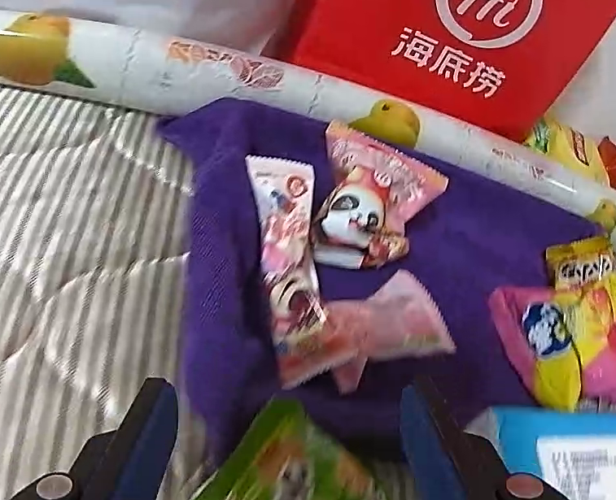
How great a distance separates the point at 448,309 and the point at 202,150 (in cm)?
18.5

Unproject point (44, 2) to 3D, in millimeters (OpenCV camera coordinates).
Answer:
(-171, -165, 267)

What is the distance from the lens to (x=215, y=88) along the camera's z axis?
0.304m

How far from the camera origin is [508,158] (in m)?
0.375

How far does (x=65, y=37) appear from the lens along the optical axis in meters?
0.268

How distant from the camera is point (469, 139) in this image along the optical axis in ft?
1.184

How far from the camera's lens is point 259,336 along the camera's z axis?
21.5cm

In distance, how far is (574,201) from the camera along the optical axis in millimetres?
405

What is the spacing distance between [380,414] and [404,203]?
0.141m

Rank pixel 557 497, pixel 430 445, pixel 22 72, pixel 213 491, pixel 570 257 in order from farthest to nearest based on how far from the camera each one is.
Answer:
1. pixel 570 257
2. pixel 22 72
3. pixel 213 491
4. pixel 430 445
5. pixel 557 497

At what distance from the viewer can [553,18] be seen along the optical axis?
329 mm

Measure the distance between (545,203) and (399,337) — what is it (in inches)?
9.60

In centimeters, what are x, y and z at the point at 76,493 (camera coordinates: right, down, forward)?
(-3.8, 4.0, 6.9)

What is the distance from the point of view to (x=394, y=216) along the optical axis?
0.969 feet

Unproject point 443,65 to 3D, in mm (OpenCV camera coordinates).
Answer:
(108, -146, 368)

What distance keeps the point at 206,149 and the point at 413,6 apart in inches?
7.29

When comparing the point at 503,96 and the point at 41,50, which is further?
the point at 503,96

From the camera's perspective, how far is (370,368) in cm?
24.5

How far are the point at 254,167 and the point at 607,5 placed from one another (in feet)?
1.038

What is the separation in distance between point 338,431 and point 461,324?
0.144 meters

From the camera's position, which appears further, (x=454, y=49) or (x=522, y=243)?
(x=522, y=243)

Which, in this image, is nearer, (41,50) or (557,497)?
(557,497)

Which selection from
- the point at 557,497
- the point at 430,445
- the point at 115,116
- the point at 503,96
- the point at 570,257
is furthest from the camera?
the point at 503,96
